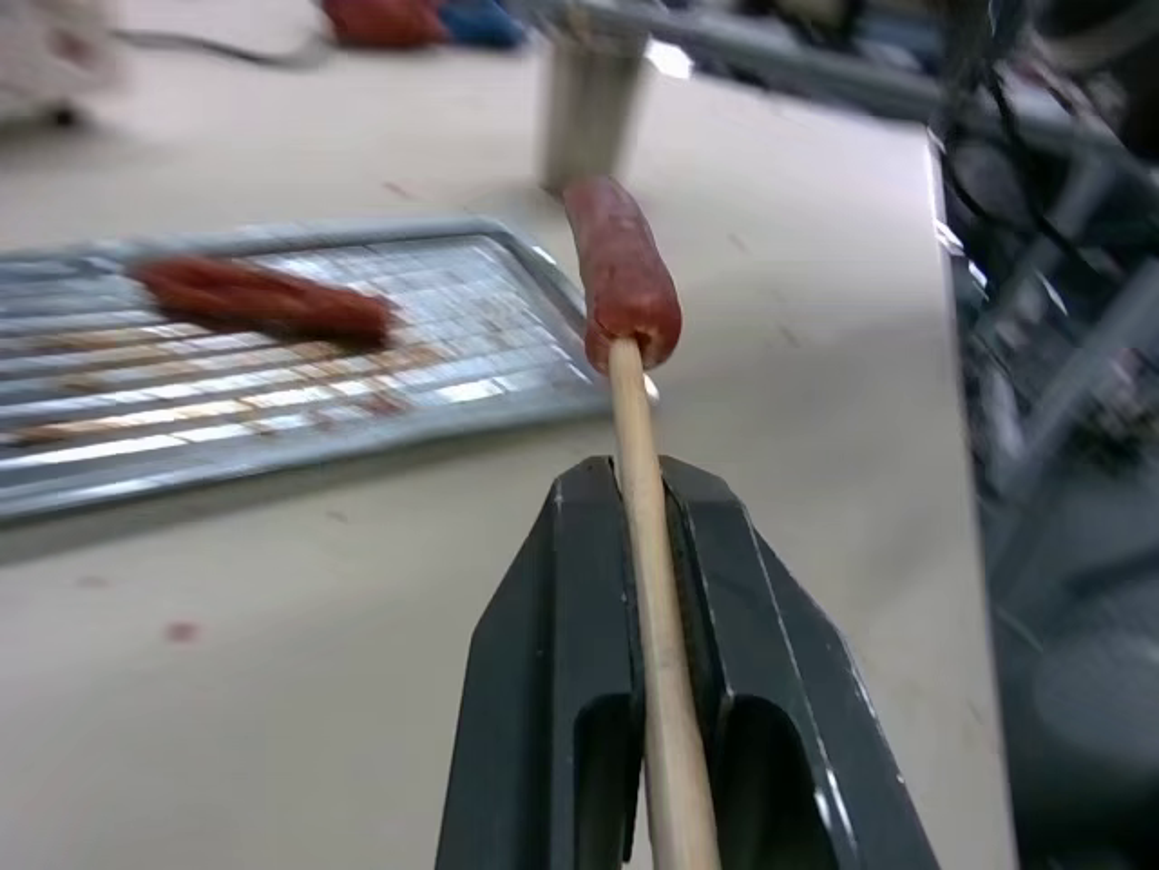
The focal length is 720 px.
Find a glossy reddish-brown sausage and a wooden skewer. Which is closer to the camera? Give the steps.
Glossy reddish-brown sausage: at (629, 289), depth ≈ 13.1 cm
Wooden skewer: at (681, 823), depth ≈ 5.9 cm
Comparison: 5.9 < 13.1
Answer: wooden skewer
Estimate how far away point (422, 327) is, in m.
0.28
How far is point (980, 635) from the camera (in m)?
0.20
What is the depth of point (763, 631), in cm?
6.5
